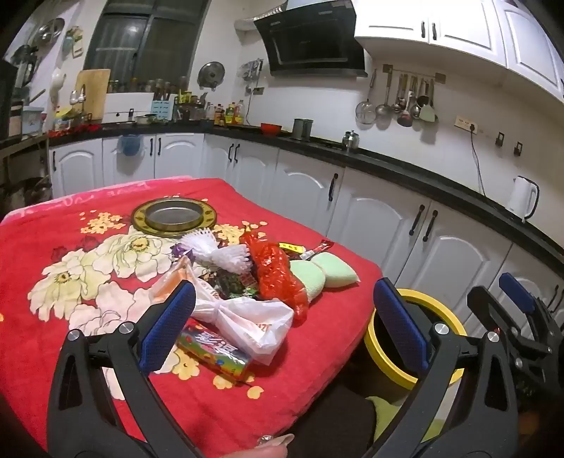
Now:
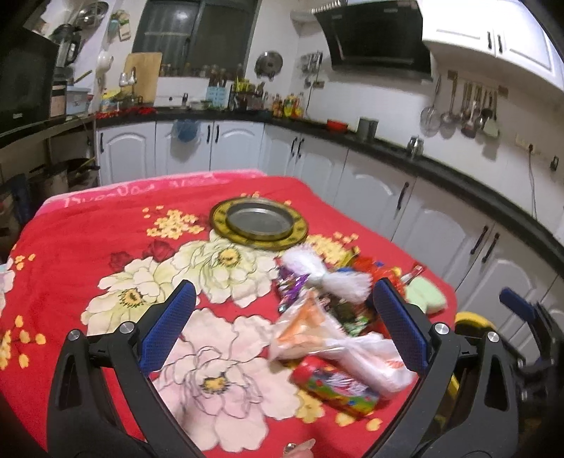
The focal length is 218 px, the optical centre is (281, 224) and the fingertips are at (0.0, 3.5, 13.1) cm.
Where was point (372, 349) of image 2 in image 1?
[238, 310]
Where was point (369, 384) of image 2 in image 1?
[237, 345]
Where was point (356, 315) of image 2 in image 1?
[245, 287]
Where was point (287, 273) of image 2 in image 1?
[180, 251]
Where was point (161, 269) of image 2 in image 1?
[87, 256]
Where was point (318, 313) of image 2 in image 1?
[188, 276]
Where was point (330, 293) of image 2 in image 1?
[219, 267]
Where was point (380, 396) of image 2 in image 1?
[251, 359]
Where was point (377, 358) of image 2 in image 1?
[246, 320]
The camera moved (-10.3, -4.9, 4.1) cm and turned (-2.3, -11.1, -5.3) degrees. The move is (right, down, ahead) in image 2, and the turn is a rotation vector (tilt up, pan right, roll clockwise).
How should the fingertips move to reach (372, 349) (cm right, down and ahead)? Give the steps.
Match in image 1: (238, 310)
Lens distortion: too large to triangulate
Depth ≈ 18.2 cm
Right of the camera ≈ 9.2 cm
Down from the camera ≈ 12.8 cm
From the fingertips = (right, down, depth) − fingertips = (9.2, 12.8, 18.2) − (0.0, 3.5, 13.1) = (9.2, 9.3, 5.1) cm
Between the fingers? no
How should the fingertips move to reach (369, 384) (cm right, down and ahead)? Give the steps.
Match in image 1: (237, 345)
Lens distortion: too large to triangulate
Depth ≈ 15.7 cm
Right of the camera ≈ 8.6 cm
Down from the camera ≈ 15.7 cm
From the fingertips = (right, down, depth) − fingertips = (8.6, 15.7, 15.7) − (0.0, 3.5, 13.1) = (8.6, 12.2, 2.6) cm
Between the fingers? no
